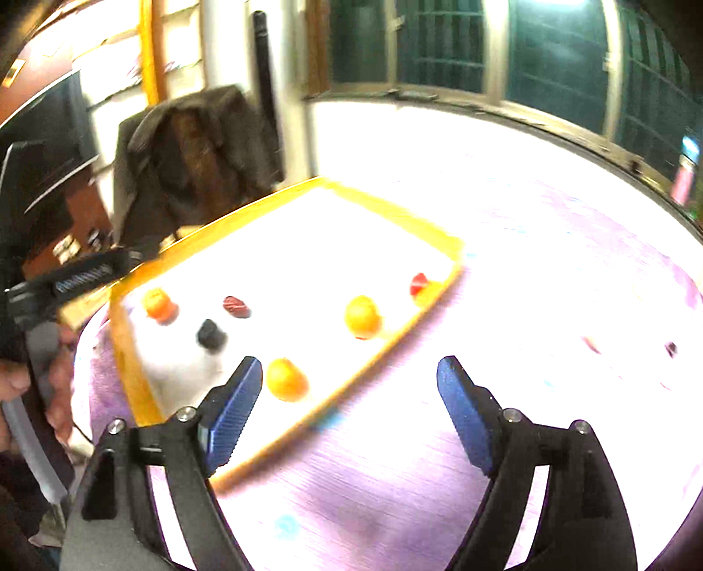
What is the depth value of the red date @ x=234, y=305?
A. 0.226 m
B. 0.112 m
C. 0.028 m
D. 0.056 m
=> A. 0.226 m
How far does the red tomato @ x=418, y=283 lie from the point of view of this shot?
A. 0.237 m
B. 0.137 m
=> A. 0.237 m
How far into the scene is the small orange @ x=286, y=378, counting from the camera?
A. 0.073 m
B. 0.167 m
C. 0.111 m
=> B. 0.167 m
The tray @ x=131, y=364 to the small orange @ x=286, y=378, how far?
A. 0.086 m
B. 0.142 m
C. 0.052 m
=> B. 0.142 m
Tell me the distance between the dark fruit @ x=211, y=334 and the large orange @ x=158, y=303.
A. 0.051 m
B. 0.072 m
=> B. 0.072 m
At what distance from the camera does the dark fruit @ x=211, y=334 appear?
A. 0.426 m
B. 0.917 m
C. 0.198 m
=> C. 0.198 m
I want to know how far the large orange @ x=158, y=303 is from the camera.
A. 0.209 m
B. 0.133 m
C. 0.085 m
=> A. 0.209 m
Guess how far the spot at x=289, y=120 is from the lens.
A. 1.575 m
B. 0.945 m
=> A. 1.575 m
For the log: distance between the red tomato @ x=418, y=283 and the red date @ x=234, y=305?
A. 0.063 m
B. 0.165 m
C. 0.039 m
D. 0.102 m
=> B. 0.165 m
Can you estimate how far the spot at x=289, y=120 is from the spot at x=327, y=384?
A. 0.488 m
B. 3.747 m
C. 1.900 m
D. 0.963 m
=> C. 1.900 m
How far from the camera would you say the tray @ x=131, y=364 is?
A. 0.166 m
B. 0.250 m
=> A. 0.166 m
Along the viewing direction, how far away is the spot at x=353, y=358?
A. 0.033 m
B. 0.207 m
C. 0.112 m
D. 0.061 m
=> B. 0.207 m
